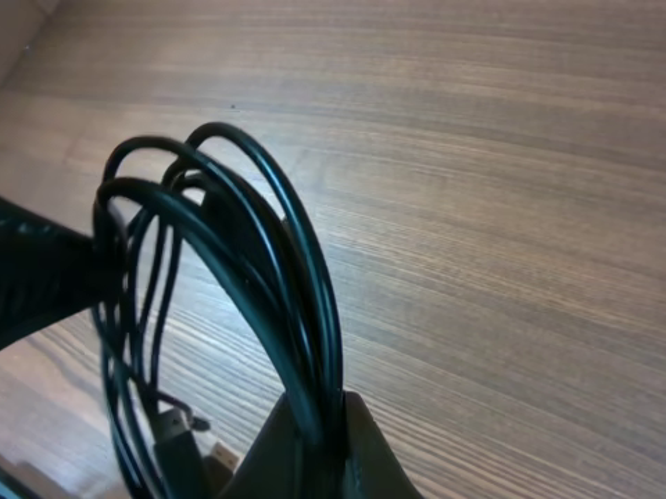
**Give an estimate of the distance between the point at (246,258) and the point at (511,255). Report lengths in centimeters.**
36.7 cm

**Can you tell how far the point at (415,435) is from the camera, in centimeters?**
38.0 cm

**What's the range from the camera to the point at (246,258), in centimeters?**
9.4 cm

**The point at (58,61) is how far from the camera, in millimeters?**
750 mm

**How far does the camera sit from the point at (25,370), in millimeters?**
524 mm

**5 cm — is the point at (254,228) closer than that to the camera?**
no

